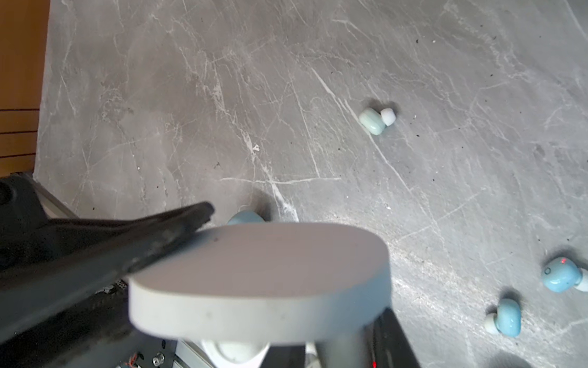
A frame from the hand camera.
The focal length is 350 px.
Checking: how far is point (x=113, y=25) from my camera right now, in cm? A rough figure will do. 43 centimeters
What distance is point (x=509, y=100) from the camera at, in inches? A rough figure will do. 8 inches
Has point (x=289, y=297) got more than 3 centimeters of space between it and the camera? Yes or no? Yes
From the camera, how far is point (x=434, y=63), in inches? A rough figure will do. 9 inches
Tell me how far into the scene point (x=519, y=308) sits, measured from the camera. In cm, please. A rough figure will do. 23 centimeters
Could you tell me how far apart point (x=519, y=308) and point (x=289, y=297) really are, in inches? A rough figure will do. 9 inches
